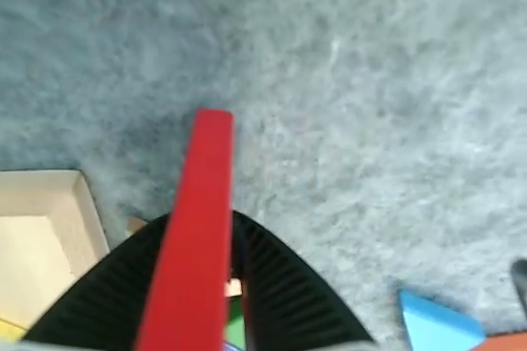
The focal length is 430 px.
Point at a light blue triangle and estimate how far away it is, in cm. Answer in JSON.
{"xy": [436, 323], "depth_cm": 14.3}
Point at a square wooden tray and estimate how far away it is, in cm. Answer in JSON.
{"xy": [11, 184], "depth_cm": 11.8}
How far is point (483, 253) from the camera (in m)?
0.135
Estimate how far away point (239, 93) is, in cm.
10.6
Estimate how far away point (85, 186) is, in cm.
12.2
